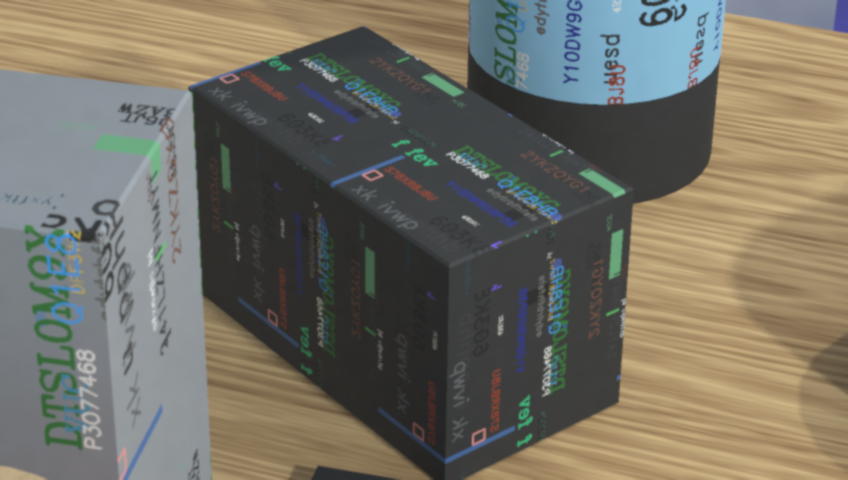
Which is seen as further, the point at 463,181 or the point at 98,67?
the point at 98,67

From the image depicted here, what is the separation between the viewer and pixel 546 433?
2.149 feet

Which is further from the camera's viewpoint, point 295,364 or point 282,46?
point 282,46

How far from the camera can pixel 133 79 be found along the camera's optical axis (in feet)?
2.756

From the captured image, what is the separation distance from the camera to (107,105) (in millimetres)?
483

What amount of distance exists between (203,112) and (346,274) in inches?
2.95

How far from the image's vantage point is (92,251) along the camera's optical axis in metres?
0.441

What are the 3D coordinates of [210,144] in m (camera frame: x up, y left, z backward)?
(0.029, 0.065, -0.680)

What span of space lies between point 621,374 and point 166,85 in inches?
9.43

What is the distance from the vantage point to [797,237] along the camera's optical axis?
0.752 m

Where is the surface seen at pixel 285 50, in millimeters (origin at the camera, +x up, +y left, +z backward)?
(73, 53, -861)

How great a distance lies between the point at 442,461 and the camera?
63.2 cm

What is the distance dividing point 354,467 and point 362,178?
8.4 centimetres

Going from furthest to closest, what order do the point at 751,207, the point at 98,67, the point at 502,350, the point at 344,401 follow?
the point at 98,67, the point at 751,207, the point at 344,401, the point at 502,350

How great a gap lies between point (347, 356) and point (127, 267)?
0.202 meters

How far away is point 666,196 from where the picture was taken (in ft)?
2.536

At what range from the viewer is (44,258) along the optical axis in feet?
1.459
